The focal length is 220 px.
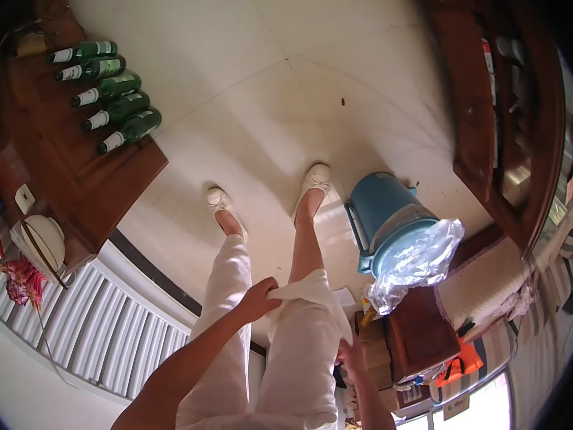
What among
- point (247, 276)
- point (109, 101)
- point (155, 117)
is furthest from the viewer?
point (247, 276)

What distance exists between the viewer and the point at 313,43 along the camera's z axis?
0.496m

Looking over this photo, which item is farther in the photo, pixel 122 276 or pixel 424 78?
pixel 122 276

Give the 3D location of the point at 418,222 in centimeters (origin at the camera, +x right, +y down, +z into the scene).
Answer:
(34.4, 1.9, 49.6)

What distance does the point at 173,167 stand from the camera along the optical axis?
680 mm

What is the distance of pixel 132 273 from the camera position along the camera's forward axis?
81.2 centimetres

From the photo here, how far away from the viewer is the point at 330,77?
544 millimetres

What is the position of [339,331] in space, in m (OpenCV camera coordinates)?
(0.124, 0.262, 0.438)

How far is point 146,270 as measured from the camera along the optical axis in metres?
0.909

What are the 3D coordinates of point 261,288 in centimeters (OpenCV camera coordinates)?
(-5.2, 15.9, 45.3)

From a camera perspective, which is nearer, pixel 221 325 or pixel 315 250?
pixel 221 325

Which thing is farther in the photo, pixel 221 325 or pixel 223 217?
pixel 223 217

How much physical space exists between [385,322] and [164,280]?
137.1 cm

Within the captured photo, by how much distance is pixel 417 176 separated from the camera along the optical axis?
746mm

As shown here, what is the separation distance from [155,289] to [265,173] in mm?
780

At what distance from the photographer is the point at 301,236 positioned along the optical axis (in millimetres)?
676

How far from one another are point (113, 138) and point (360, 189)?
76.3cm

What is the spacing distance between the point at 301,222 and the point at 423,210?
1.238 feet

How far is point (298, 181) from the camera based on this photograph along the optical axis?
2.396ft

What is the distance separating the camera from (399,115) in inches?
24.19

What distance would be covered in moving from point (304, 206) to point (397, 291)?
1.433 ft

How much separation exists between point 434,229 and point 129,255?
1.177 metres

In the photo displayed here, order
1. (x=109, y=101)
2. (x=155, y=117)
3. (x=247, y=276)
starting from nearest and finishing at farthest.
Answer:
(x=109, y=101)
(x=155, y=117)
(x=247, y=276)
